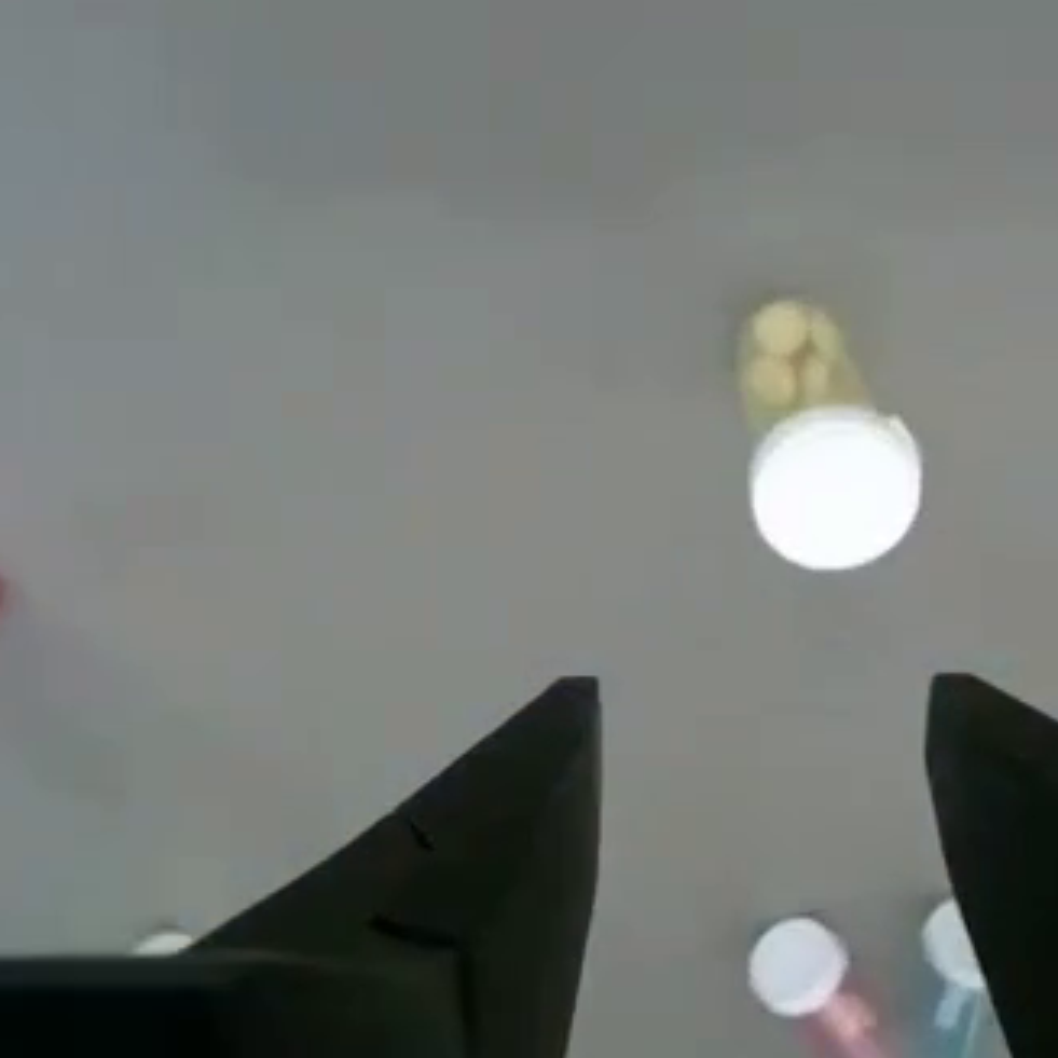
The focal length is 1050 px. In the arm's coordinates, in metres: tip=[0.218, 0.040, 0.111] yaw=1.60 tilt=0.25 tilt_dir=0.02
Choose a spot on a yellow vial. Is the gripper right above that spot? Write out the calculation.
Yellow vial: pixel (826, 464)
Going straight down, the gripper lands at: (760, 444)
Offset right in the image ≈ 0.010 m
Offset up in the image ≈ -0.002 m
Image right, in the arm's axes = (cos(yaw), sin(yaw)) = (cos(1.60), sin(1.60)) = (-0.029, 1.000)
Image up, in the arm's axes = (-sin(yaw), cos(yaw)) = (-1.000, -0.029)
Move = offset right * image right + offset up * image up = 0.010 * (-0.029, 1.000) + (-0.002) * (-1.000, -0.029) = (0.002, 0.010) m
New position = tip + move = (0.218, 0.040) + (0.002, 0.010) = (0.220, 0.050) m
Length of the move = sqrt(0.002^2 + 0.010^2) = 0.010 m
Lined up (within 0.02 m)? 0.010 < 0.02, so yes
